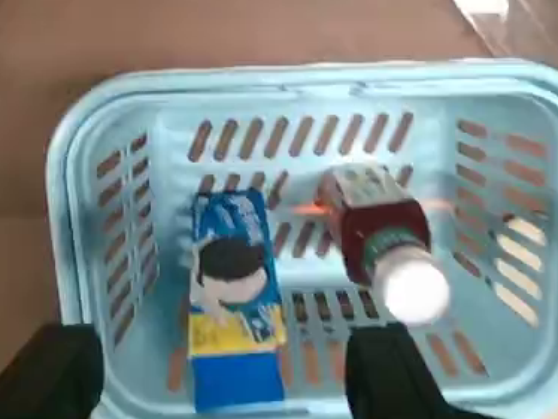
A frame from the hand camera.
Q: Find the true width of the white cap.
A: approximately 3.6 centimeters
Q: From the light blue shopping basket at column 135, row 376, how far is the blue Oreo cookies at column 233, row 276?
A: approximately 9.2 centimeters
